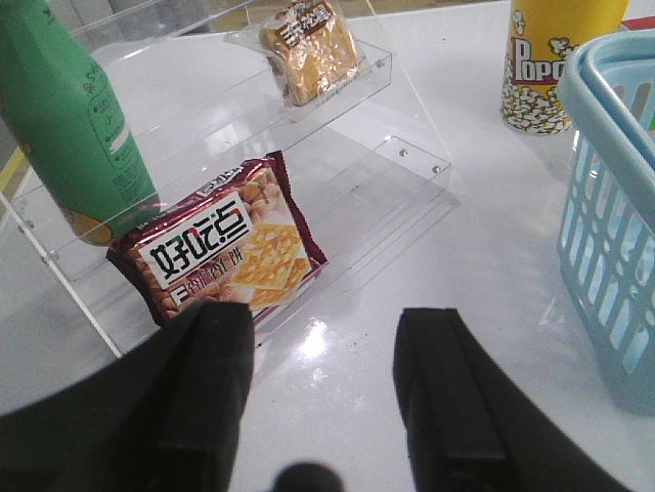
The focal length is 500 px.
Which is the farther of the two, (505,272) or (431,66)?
(431,66)

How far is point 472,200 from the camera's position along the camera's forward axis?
0.511 m

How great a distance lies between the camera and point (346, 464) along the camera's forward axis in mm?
345

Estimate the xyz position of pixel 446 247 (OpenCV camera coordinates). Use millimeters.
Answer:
(111, 23, 471)

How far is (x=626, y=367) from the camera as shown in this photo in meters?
0.344

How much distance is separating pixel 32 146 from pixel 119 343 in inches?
7.61

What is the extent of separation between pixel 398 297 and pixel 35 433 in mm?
384

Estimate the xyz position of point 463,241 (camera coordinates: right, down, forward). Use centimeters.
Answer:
(12.7, 1.7, 47.5)

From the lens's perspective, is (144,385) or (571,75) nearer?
(144,385)

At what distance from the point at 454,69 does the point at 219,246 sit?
1.545 ft

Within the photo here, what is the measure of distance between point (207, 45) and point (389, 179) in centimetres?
44.7

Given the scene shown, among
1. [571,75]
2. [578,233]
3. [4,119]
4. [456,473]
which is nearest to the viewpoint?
[456,473]

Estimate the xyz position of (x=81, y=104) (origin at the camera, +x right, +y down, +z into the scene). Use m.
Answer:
(-0.146, -0.071, 0.300)

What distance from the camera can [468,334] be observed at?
102 mm

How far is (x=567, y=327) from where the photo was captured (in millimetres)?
403

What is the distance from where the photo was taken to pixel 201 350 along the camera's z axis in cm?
9.6

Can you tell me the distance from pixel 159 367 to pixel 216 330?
0.062ft

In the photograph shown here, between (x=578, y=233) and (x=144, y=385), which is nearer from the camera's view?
(x=144, y=385)

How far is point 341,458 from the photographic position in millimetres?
348

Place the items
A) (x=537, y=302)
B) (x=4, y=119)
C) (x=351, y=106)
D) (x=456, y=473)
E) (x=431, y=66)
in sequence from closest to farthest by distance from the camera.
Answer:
(x=456, y=473), (x=4, y=119), (x=537, y=302), (x=351, y=106), (x=431, y=66)

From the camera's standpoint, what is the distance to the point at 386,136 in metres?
0.600

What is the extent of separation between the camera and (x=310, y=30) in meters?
0.434

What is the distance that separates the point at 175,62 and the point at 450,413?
803 millimetres
